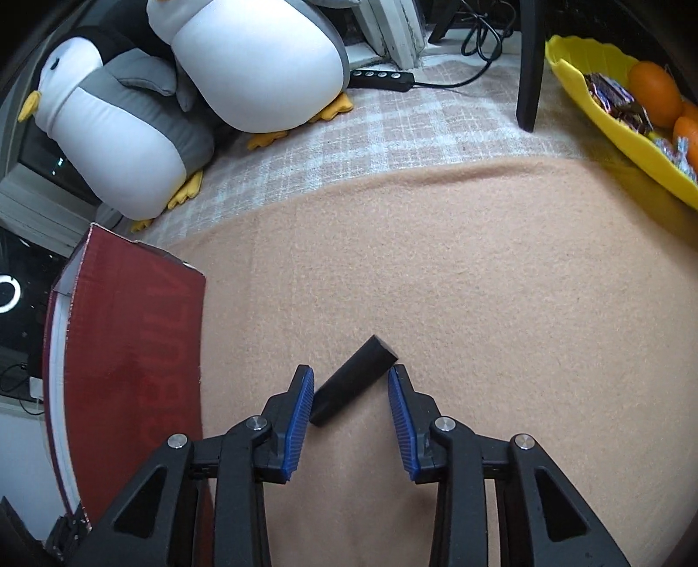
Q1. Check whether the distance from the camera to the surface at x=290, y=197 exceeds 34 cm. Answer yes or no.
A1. no

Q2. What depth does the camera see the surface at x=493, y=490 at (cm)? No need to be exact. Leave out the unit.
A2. 10

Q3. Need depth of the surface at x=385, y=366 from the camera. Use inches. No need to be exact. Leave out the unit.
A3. 5

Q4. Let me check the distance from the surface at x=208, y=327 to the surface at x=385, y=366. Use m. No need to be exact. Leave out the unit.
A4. 0.13

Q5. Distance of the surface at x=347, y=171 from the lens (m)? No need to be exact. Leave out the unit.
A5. 0.17

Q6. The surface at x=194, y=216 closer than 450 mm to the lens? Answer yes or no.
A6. yes

